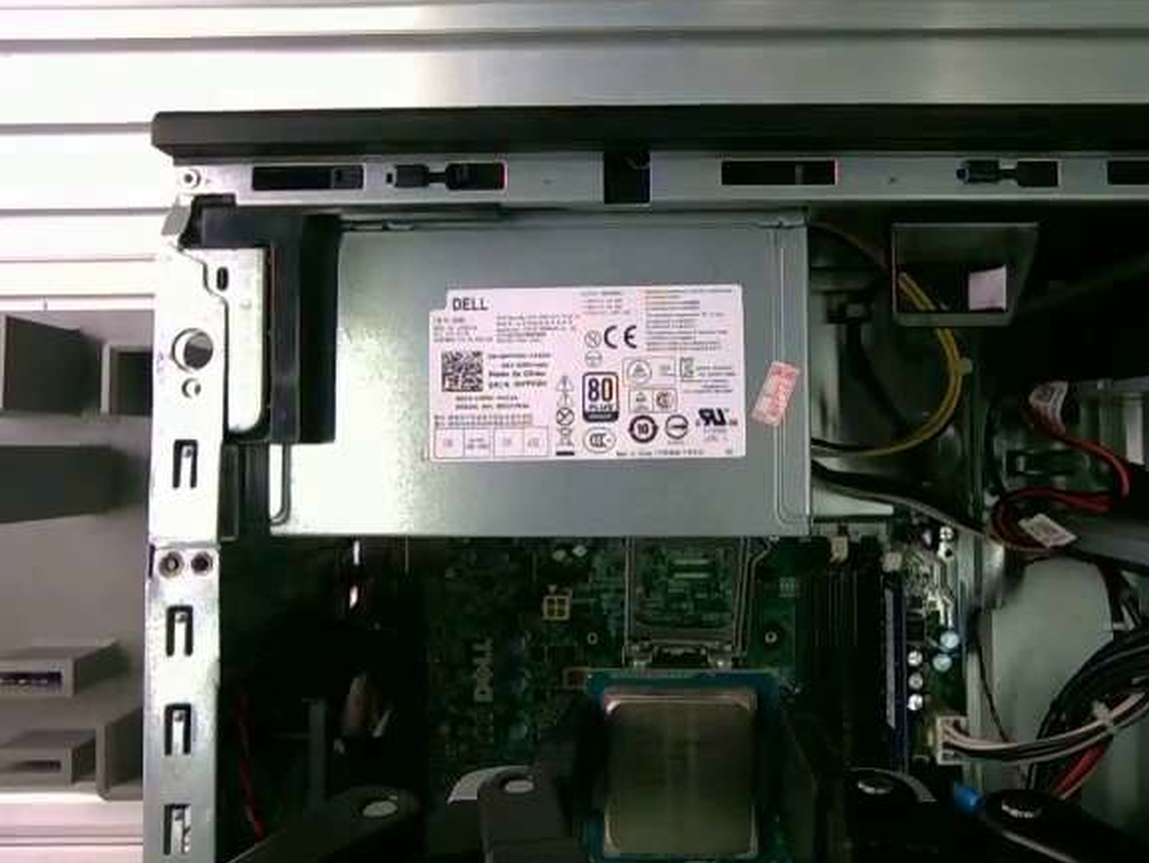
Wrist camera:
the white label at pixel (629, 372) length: 8 centimeters
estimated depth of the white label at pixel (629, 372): 19 centimeters
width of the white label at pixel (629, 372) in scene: 4 centimeters
